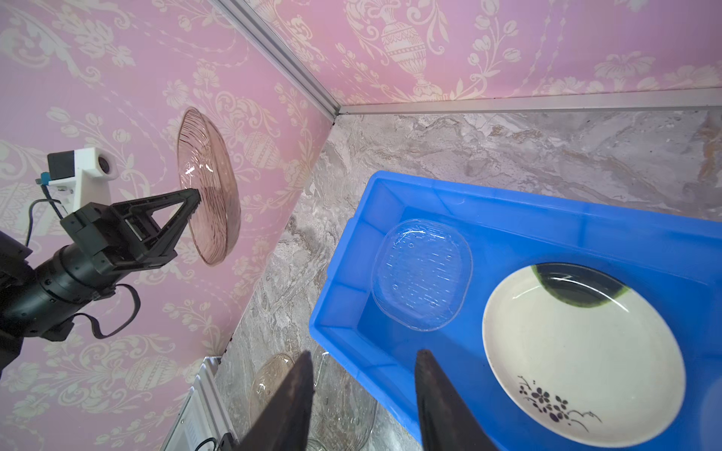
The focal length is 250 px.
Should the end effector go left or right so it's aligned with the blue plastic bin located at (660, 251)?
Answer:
right
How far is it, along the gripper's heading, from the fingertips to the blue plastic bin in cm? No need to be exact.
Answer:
12cm
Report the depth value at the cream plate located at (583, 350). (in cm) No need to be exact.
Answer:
25cm
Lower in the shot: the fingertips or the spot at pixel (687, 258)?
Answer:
the fingertips
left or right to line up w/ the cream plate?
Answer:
right
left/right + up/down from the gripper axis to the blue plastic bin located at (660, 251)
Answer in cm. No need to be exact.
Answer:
25cm right; 3cm down
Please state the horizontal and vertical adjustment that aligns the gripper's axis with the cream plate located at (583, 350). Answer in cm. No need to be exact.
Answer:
22cm right; 13cm down
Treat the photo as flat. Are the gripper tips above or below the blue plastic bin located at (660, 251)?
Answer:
below
